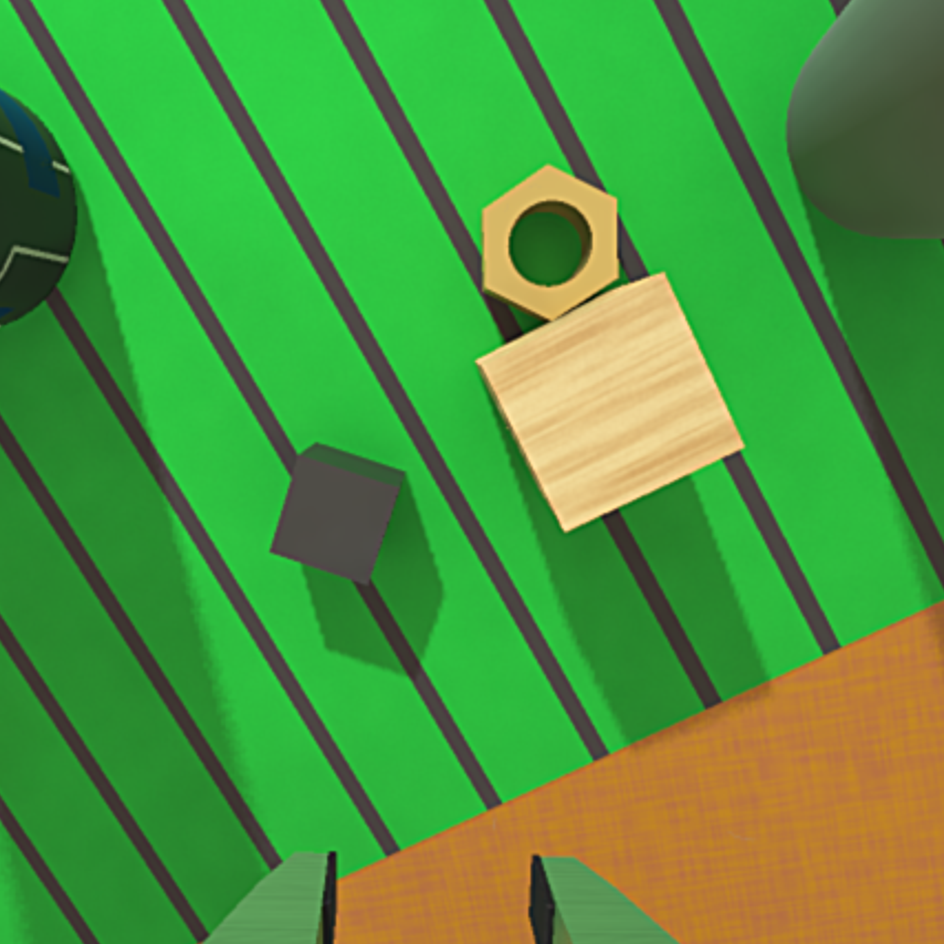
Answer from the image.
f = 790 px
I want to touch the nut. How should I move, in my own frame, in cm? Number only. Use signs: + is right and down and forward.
2.7, -12.7, 3.0

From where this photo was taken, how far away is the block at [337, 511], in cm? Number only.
16.0

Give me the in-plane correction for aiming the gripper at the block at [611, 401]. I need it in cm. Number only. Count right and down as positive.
2.8, -9.1

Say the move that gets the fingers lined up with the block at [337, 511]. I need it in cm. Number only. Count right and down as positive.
-1.9, -6.7

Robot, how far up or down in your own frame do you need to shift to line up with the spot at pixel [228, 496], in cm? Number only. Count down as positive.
-6.5

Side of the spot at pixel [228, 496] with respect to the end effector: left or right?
left

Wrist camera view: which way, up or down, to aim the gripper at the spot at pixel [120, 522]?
up

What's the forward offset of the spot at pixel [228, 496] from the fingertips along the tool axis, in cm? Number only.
4.7

